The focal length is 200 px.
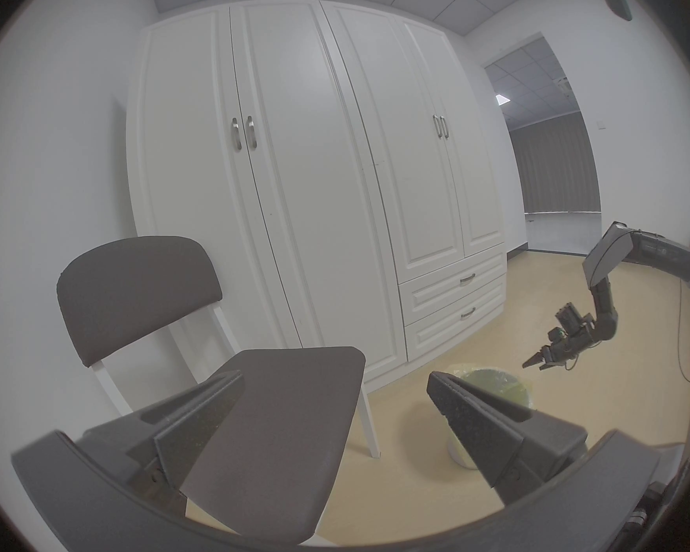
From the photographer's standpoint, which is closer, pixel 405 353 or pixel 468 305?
pixel 405 353

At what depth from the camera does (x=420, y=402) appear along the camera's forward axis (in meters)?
0.699

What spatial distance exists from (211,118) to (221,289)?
53.1 cm

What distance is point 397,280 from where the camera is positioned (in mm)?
754

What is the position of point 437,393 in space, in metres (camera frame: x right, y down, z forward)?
(0.044, 0.055, 0.084)

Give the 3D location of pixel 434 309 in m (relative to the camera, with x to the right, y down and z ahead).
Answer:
(0.395, 0.146, 0.850)

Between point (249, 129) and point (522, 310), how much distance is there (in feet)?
5.428

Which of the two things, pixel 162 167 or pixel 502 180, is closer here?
pixel 162 167

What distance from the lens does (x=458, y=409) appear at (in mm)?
66

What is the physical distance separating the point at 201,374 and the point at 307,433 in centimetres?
53.7

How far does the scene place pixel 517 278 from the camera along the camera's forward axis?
1.478 m

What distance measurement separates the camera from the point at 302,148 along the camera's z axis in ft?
1.847

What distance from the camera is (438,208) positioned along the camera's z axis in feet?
2.560

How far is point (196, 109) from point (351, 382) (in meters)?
0.849

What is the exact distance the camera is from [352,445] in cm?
57.7

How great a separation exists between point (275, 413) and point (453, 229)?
912mm

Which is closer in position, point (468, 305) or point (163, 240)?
point (163, 240)

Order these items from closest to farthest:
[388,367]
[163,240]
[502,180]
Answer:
1. [163,240]
2. [388,367]
3. [502,180]

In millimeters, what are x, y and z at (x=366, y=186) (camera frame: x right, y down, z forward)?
(74, -302, 656)

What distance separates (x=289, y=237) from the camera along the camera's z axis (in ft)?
1.957

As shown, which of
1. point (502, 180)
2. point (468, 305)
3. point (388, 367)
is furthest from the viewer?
point (502, 180)

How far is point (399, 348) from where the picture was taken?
2.671ft

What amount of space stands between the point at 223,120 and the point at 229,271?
468 mm
